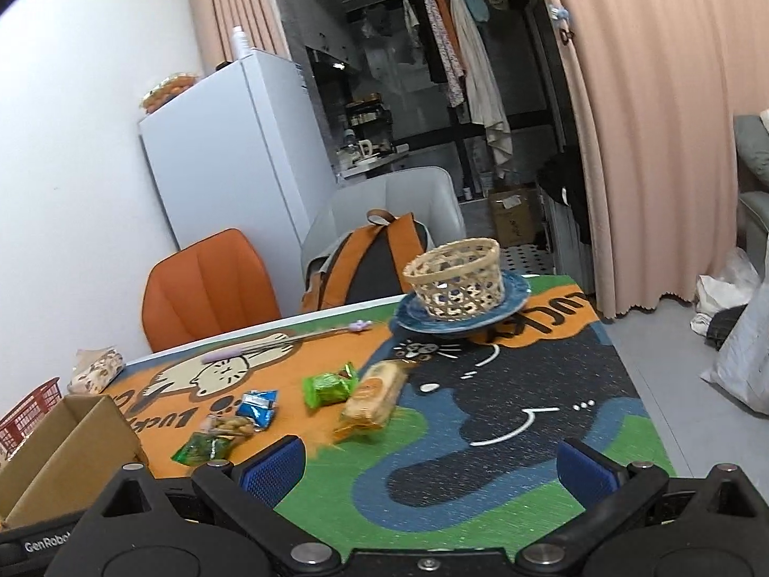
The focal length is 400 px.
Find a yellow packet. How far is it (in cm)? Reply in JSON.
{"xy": [368, 409], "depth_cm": 33.5}
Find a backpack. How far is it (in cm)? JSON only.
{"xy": [365, 263], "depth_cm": 87.0}
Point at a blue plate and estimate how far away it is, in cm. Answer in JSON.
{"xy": [412, 316], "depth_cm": 46.1}
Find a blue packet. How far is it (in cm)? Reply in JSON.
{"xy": [257, 405], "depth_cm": 38.6}
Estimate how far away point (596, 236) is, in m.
1.532
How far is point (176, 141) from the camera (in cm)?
101.7
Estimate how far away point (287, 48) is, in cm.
128.6
